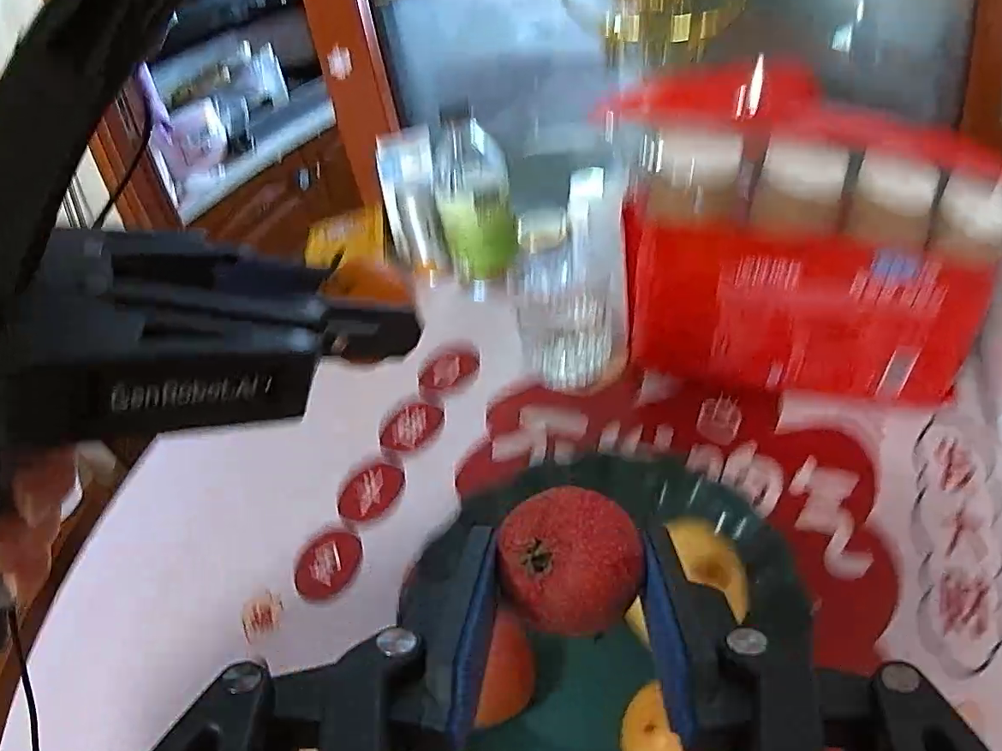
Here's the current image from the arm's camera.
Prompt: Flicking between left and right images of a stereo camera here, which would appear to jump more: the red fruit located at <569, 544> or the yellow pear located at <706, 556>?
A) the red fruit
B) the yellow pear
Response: A) the red fruit

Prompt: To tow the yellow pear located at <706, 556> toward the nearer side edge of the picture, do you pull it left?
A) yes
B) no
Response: B) no

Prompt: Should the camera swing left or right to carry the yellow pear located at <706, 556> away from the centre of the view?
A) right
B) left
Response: B) left

